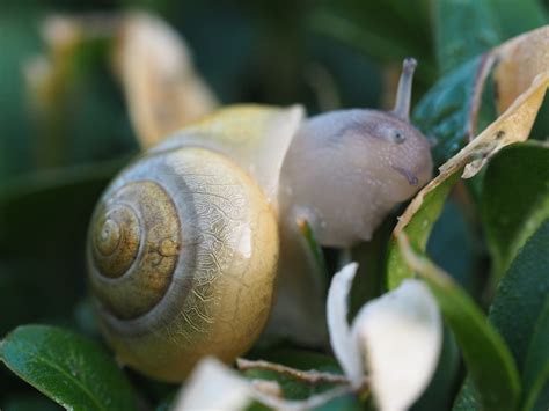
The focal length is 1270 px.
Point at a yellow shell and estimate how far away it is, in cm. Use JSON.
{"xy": [182, 261], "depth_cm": 8.7}
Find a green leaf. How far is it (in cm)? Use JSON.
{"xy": [417, 232], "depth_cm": 8.4}
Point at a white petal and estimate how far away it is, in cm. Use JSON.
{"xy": [342, 324], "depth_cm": 7.6}
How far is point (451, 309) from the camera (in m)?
0.072
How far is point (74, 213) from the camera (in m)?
0.118
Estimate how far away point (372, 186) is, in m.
0.093
